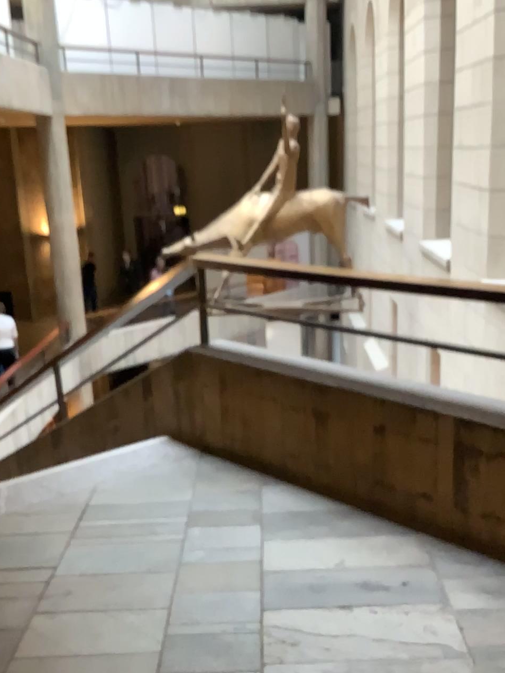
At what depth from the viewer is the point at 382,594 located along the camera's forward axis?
2.77 m

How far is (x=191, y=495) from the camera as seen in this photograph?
147 inches

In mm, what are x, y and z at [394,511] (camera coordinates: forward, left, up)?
(3315, -553, -685)

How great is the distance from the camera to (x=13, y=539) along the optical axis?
133 inches

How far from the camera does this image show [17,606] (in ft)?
9.31

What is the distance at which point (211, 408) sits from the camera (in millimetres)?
4161

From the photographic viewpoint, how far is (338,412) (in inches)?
137

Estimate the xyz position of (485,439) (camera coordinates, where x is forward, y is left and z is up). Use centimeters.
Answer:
(295, -81, -36)

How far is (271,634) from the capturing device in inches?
102

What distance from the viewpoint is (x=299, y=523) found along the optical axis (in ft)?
11.1

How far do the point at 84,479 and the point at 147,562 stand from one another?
1016 mm

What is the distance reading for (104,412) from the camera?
4867 millimetres

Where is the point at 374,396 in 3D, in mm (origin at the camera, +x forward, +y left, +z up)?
(3324, -473, -235)
